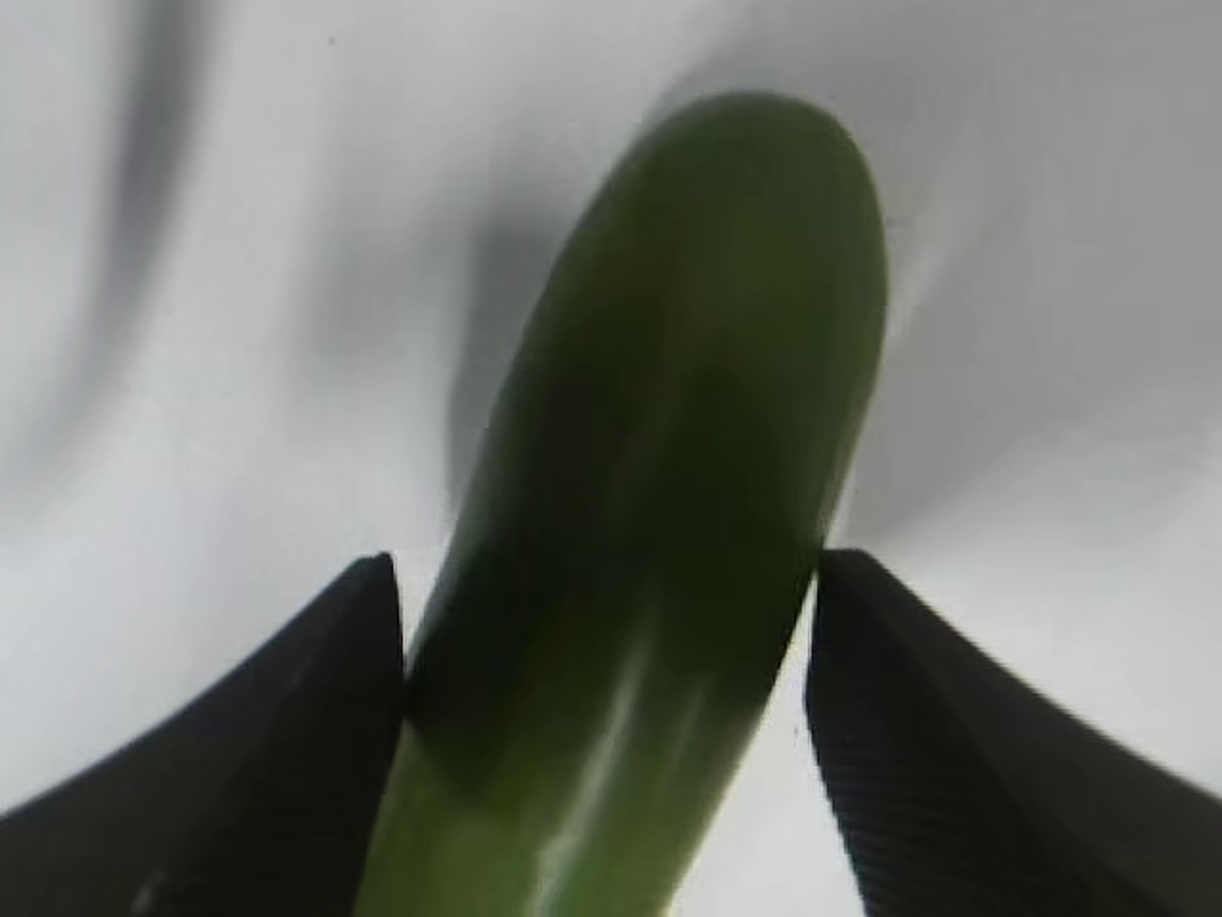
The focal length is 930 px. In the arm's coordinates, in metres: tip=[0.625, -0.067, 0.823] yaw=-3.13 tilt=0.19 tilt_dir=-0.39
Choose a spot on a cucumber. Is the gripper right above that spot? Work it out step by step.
Cucumber: pixel (669, 478)
Going straight down, the gripper lands at: (606, 620)
Error right in the image ≈ 0.008 m
Error up in the image ≈ 0.023 m
Image right, in the arm's axes = (cos(yaw), sin(yaw)) = (cos(-3.13), sin(-3.13)) = (-1.000, -0.012)
Image up, in the arm's axes = (-sin(yaw), cos(yaw)) = (0.012, -1.000)
Move = error right * image right + error up * image up = 0.008 * (-1.000, -0.012) + 0.023 * (0.012, -1.000) = (-0.008, -0.023) m
Goal = tip + move = (0.625, -0.067) + (-0.008, -0.023) = (0.617, -0.090) m
Length of the move = sqrt((-0.008)^2 + (-0.023)^2) = 0.024 m
Lined up (within 0.02 m)? 0.024 >= 0.02, so no
